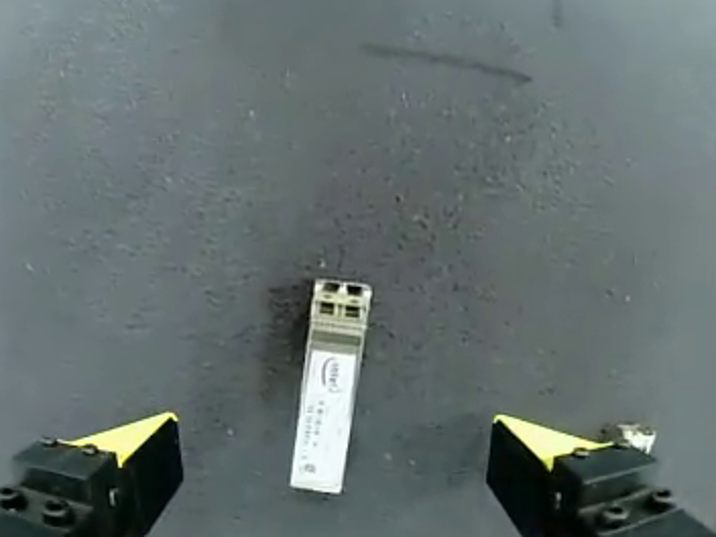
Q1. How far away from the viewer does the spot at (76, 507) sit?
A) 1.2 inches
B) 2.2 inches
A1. B) 2.2 inches

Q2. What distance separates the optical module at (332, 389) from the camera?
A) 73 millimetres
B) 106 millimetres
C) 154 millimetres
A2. B) 106 millimetres

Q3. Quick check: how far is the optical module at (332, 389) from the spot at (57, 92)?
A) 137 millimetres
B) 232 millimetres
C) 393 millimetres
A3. A) 137 millimetres

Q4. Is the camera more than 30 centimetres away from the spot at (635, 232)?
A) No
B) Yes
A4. A) No

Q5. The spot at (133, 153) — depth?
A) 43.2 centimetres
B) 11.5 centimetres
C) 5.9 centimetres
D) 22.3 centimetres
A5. B) 11.5 centimetres

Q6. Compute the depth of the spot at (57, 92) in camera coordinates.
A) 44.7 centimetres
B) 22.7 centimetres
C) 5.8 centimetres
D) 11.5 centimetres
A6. D) 11.5 centimetres

